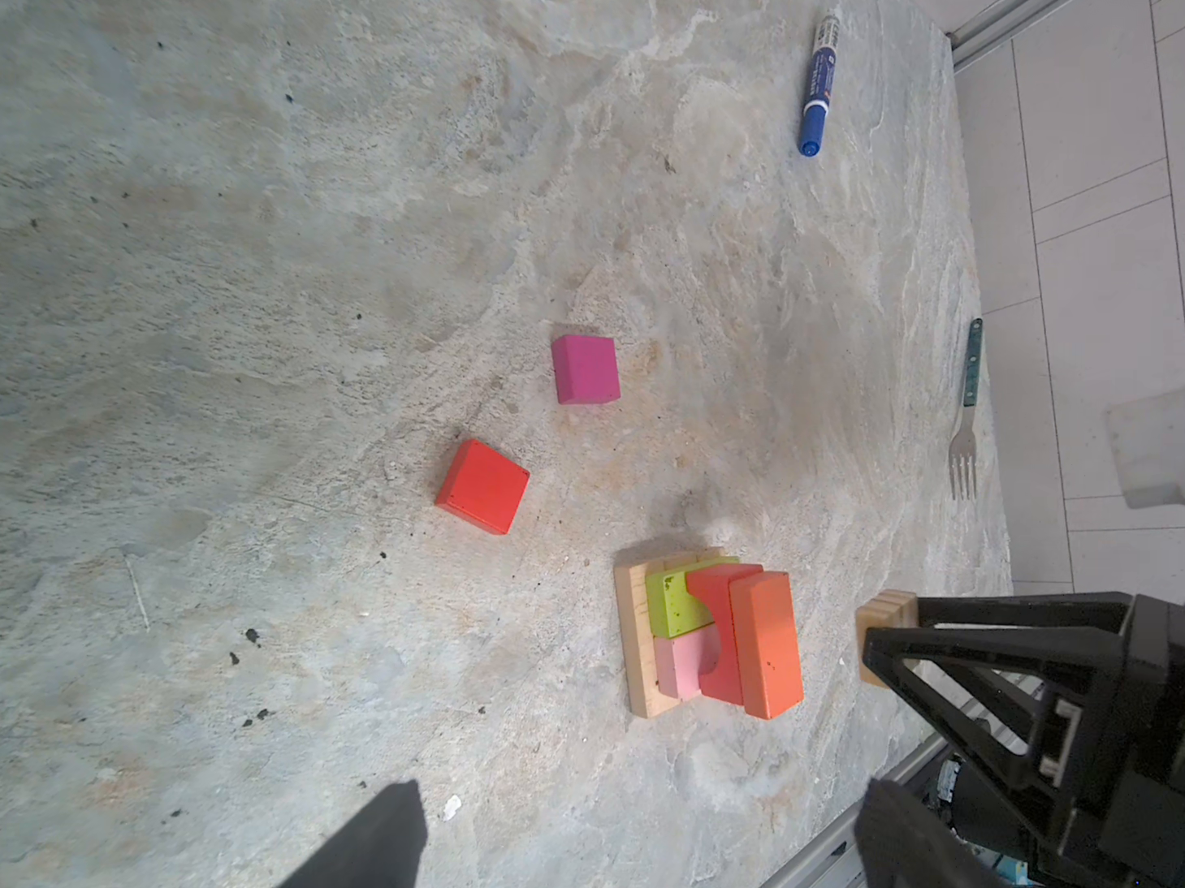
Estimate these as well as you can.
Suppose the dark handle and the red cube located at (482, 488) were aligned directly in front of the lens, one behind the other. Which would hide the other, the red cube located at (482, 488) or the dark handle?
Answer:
the red cube
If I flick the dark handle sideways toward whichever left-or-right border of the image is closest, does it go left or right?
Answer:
right
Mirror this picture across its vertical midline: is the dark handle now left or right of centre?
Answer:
left
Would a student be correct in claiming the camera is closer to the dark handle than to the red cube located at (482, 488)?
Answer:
no
